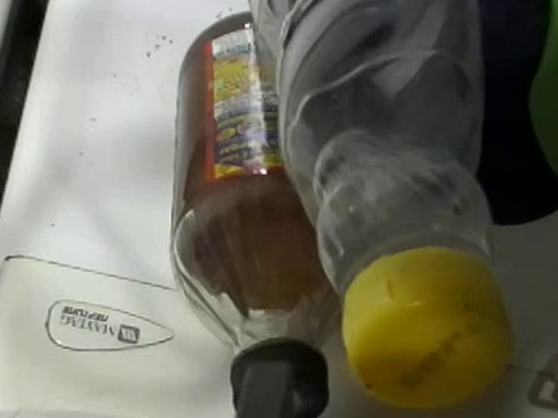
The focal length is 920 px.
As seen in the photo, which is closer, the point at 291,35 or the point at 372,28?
the point at 372,28

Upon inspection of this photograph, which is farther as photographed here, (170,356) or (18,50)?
(170,356)

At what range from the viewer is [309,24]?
261 millimetres

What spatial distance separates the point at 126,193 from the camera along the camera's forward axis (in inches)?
18.74

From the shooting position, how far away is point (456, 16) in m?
0.240

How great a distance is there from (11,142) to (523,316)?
11.86 inches

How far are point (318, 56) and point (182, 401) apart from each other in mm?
290

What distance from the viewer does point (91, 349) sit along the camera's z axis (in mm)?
489

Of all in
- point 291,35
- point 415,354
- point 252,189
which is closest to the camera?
point 415,354

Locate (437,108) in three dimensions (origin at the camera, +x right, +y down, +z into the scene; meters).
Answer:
(0.040, -0.025, 0.229)

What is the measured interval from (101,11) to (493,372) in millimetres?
282

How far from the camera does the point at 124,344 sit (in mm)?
495

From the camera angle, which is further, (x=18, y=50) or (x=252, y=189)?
(x=18, y=50)

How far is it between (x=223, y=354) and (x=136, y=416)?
59 millimetres

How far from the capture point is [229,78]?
373 millimetres

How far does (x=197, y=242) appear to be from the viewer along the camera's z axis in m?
0.327

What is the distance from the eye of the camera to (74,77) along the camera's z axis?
17.21 inches

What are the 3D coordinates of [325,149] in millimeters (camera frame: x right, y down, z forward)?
(12, -15, 233)

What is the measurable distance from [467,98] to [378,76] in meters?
0.023

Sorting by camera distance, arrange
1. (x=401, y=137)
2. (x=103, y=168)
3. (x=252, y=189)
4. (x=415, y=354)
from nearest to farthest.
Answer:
(x=415, y=354)
(x=401, y=137)
(x=252, y=189)
(x=103, y=168)

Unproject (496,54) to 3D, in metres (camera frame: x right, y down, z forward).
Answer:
(0.098, -0.069, 0.413)

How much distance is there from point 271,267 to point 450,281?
138 millimetres

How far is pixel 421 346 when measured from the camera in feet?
0.608
